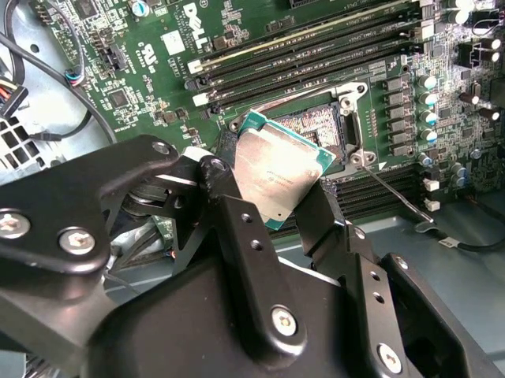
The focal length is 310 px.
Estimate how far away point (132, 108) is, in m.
0.228
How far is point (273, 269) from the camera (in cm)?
7.5
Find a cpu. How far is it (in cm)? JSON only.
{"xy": [276, 169], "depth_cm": 14.2}
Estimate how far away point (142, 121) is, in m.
0.233
